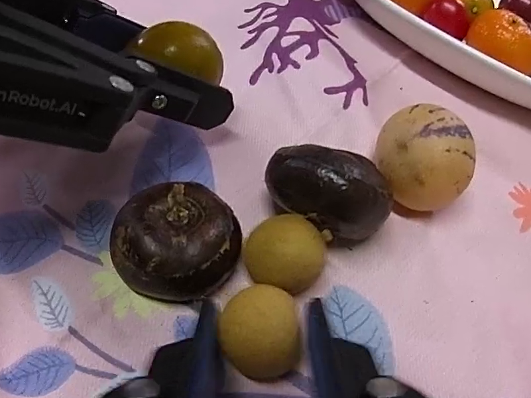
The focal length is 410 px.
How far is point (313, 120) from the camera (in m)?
0.178
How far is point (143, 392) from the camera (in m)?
0.077
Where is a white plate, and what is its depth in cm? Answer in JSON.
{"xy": [507, 81], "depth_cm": 17.4}
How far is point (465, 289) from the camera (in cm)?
13.9
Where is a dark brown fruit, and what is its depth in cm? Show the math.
Pixel: (176, 234)
Endpoints: (110, 242), (241, 242)
Size in pixels = 241 − 110 = 131 px
Real size ≈ 4.2 cm
Distance from the camera = focal length × real size / size in pixels = 410 × 4.2 / 131 = 13.1 cm
